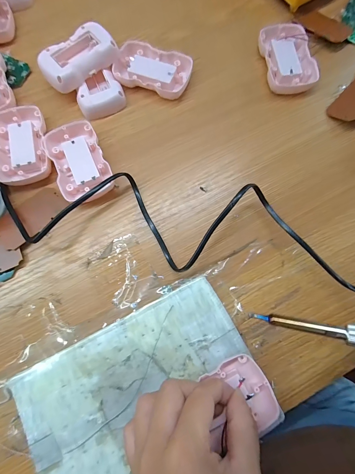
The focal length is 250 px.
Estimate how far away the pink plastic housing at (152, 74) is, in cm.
29.4
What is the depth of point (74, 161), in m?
0.26
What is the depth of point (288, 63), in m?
0.29
